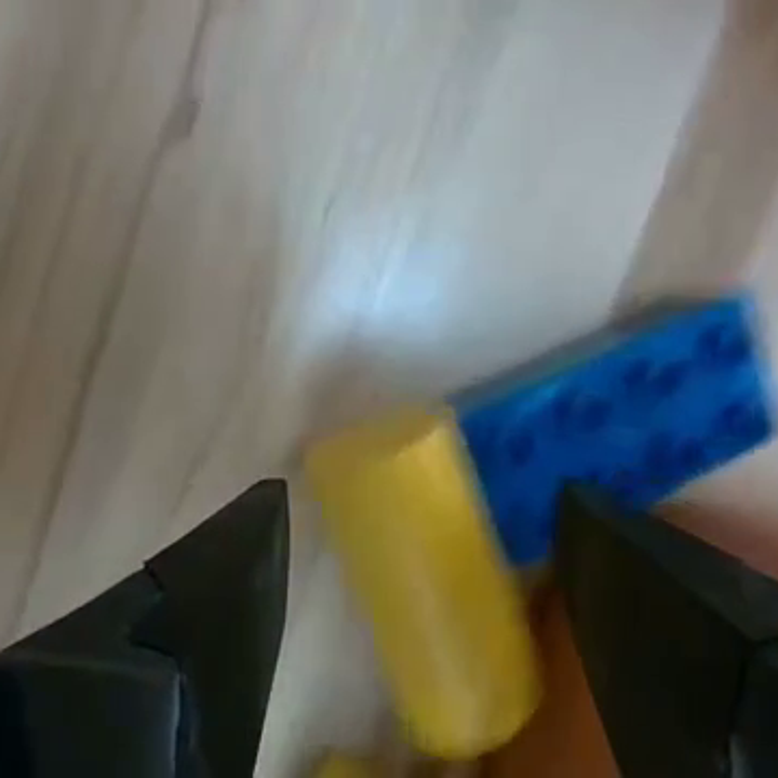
Relative to the fingertips, is the yellow block near (x=420, y=584) or the blue block near (x=632, y=422) nearer? yellow block
